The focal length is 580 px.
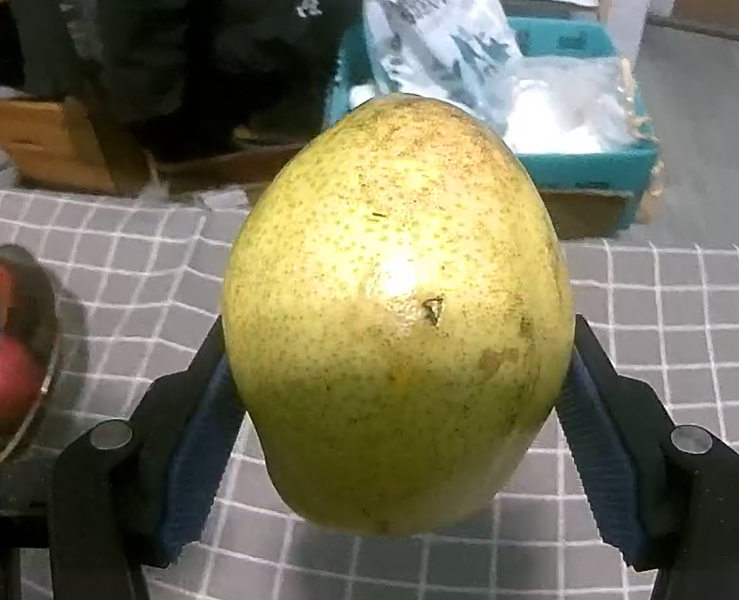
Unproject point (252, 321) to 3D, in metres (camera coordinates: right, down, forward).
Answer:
(-0.018, 0.004, 0.089)

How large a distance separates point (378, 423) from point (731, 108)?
146.4cm

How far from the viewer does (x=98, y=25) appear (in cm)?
58.1

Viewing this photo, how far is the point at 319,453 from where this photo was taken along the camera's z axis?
0.283 ft

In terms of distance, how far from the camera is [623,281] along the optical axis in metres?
0.412

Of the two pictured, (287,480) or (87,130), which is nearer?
(287,480)

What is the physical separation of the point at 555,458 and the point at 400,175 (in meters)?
0.322

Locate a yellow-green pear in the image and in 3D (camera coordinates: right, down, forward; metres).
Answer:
[395,314], at (0.003, 0.002, 0.077)

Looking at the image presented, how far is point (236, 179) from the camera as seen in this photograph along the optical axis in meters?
0.882

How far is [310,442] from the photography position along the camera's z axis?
8.6cm

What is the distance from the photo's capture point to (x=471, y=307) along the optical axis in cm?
7.7

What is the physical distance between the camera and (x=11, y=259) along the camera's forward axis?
0.401 meters

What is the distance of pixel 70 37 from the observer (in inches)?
24.86

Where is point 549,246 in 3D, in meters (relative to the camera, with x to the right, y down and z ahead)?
(0.028, -0.008, 0.088)

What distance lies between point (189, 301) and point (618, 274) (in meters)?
0.321

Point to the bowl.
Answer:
[37, 398]

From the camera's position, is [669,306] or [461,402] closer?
[461,402]

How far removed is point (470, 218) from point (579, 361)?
0.037 m

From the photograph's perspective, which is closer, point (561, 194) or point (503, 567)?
point (503, 567)
